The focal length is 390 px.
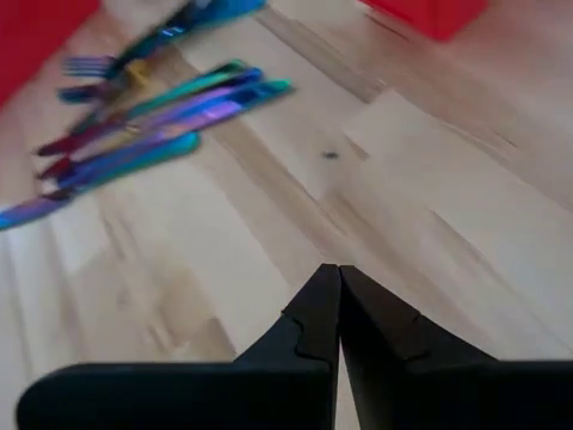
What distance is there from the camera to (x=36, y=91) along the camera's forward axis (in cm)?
45.1

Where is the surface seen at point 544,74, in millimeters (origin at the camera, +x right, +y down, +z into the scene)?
(151, -82, 217)

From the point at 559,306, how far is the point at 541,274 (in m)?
0.016

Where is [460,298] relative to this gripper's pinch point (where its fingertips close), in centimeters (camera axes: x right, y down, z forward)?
(6.9, 2.2, 7.6)

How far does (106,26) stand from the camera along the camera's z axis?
455 mm

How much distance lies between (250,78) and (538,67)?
20.2cm

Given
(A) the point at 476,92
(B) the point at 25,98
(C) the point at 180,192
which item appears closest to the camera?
(A) the point at 476,92

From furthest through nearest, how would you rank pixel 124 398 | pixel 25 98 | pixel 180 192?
pixel 25 98
pixel 180 192
pixel 124 398

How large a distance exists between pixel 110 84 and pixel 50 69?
14.6 cm

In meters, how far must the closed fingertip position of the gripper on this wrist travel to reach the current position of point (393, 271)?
0.104

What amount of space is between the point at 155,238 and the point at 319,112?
0.146 metres

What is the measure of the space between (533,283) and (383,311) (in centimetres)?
14.0

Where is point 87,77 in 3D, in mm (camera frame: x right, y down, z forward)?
(-204, -142, 406)

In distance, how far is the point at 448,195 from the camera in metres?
0.209

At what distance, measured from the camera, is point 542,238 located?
7.14 inches

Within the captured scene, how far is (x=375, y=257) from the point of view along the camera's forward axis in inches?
8.29

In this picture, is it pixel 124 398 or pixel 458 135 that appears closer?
pixel 124 398

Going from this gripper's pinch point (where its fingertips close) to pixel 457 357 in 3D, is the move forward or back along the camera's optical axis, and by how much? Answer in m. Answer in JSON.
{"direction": "back", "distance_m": 0.050}

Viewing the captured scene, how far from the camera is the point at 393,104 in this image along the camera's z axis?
250 mm

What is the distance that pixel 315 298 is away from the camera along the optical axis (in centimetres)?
8.1

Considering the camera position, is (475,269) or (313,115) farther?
(313,115)

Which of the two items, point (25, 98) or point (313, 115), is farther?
point (25, 98)

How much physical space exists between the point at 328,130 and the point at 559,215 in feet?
0.470

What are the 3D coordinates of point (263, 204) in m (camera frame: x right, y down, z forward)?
(-0.015, -0.007, 0.256)

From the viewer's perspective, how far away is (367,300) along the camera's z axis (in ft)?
0.263

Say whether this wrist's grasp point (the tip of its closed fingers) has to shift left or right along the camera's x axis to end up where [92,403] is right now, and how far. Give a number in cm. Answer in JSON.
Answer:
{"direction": "left", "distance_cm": 3.3}

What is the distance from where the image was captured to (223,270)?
24.6 centimetres
